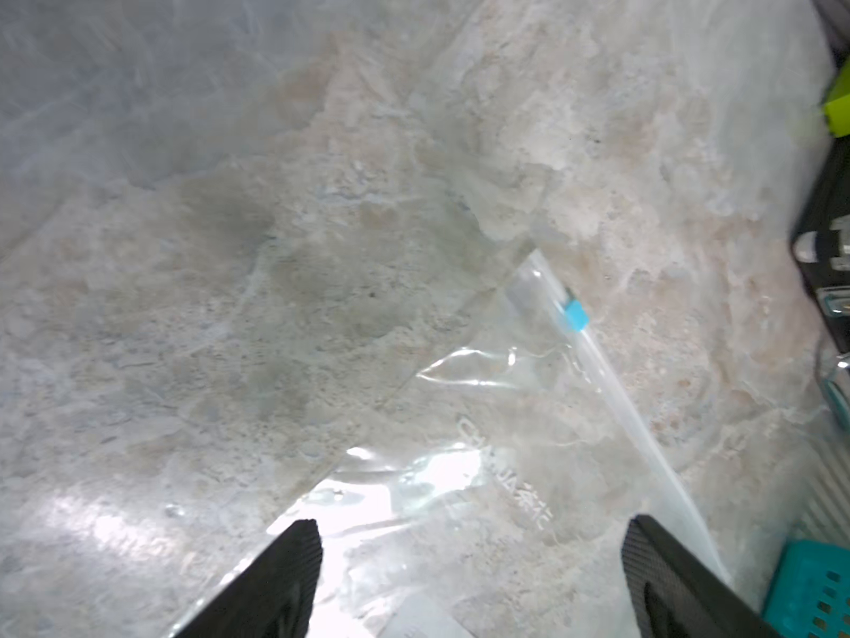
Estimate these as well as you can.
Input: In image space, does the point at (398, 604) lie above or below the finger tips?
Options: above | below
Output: below
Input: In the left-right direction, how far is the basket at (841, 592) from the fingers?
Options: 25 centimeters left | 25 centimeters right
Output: 25 centimeters right
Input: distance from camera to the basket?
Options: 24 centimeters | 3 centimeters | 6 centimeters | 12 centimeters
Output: 24 centimeters
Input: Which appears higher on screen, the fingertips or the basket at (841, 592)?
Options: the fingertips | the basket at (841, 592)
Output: the fingertips
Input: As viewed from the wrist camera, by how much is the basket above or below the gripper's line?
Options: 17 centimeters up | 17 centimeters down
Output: 17 centimeters down
